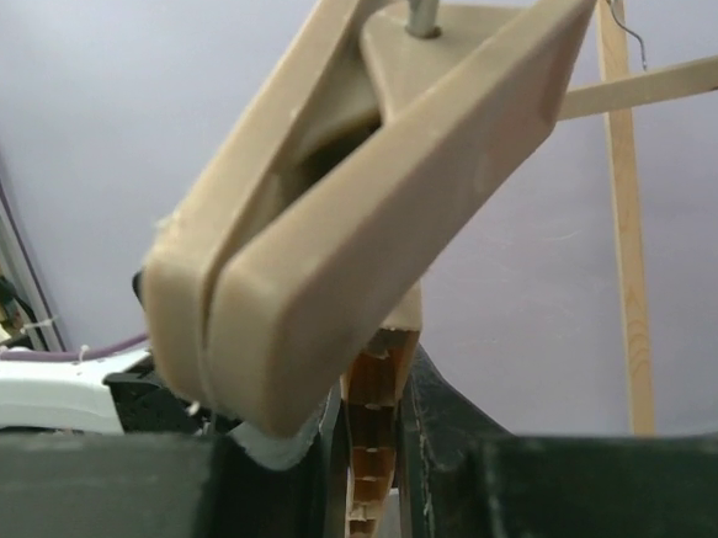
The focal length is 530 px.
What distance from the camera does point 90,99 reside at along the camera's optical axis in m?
0.684

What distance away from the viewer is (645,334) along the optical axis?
22.65 inches

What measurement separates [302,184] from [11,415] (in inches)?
19.39

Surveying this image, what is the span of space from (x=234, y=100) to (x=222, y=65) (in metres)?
0.043

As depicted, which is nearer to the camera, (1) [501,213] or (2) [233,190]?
(2) [233,190]

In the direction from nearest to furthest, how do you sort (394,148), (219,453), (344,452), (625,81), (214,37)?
(219,453) → (394,148) → (344,452) → (625,81) → (214,37)

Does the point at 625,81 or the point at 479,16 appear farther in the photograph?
the point at 625,81

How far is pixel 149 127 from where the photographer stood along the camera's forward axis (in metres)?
0.690

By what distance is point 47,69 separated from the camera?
0.678m

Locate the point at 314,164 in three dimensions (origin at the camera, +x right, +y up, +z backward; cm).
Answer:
(-0.5, 1.3, -6.7)

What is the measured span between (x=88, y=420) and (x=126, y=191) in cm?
38.2

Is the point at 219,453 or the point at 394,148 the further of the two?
the point at 394,148

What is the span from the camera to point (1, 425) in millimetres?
458

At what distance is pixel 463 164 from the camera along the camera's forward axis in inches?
2.87

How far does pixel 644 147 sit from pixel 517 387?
36.9cm

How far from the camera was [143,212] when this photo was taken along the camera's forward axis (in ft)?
2.353

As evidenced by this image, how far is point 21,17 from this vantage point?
66.6 centimetres

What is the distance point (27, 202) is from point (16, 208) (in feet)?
0.060

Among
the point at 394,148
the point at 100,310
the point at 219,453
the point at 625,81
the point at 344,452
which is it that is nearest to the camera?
the point at 219,453

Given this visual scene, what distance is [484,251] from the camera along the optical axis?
716mm

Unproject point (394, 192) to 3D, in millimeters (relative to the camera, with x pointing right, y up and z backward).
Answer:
(4, 9, -61)

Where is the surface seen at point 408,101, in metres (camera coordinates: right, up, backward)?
(0.006, 0.021, -0.068)

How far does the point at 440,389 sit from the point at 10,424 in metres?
0.478
